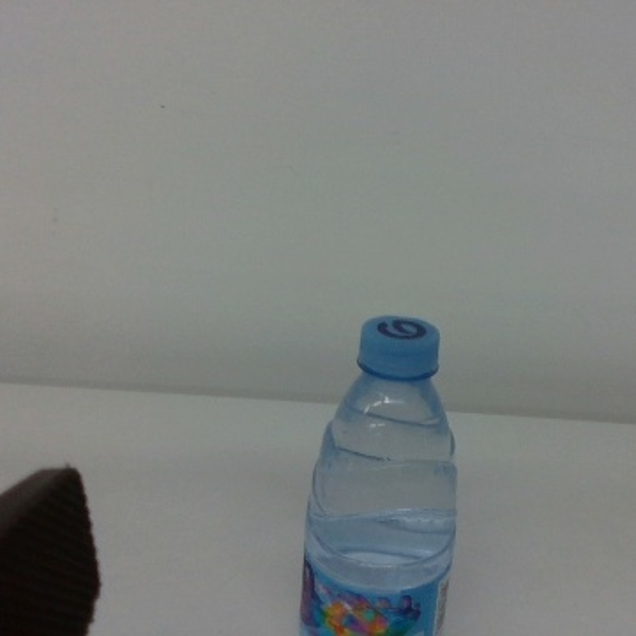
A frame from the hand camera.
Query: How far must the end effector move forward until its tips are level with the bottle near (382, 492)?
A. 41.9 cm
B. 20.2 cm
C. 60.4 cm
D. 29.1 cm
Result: B
